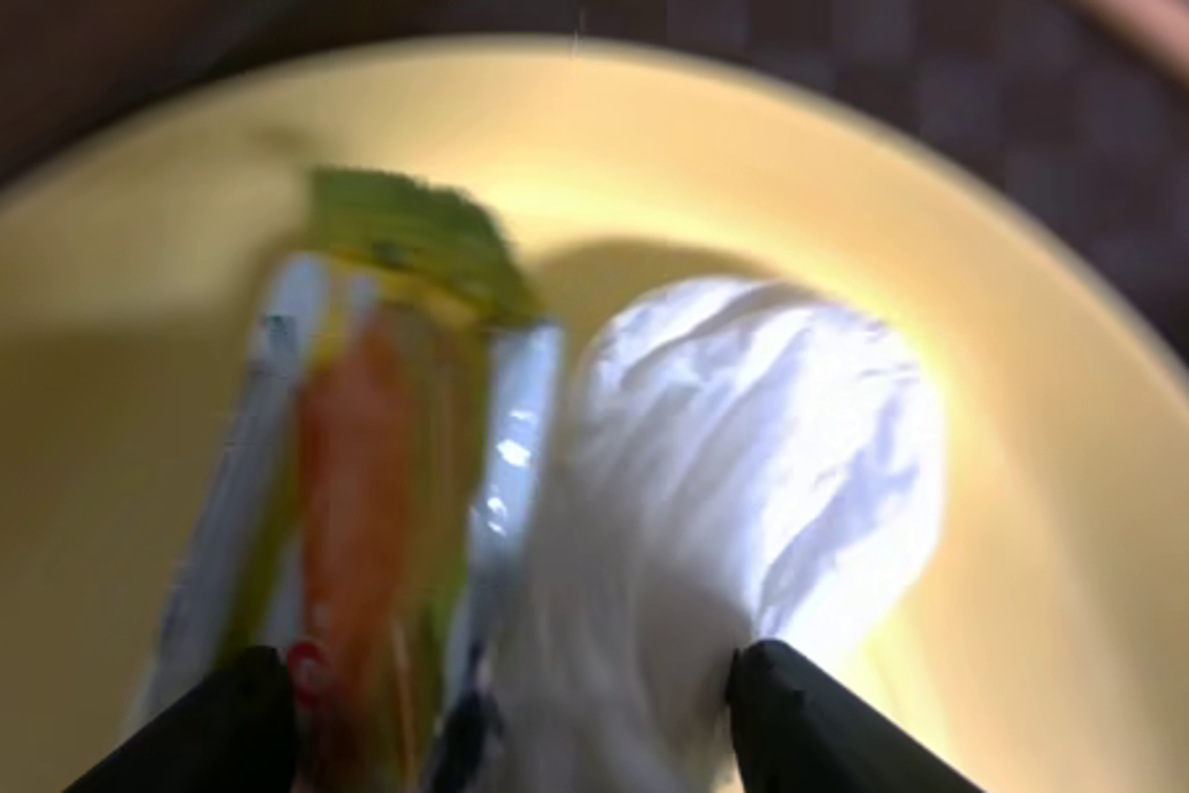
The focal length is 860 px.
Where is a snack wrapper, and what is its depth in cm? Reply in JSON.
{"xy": [354, 551], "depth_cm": 8.3}
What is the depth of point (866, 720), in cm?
7.0
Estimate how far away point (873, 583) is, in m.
0.101
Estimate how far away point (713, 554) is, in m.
0.093
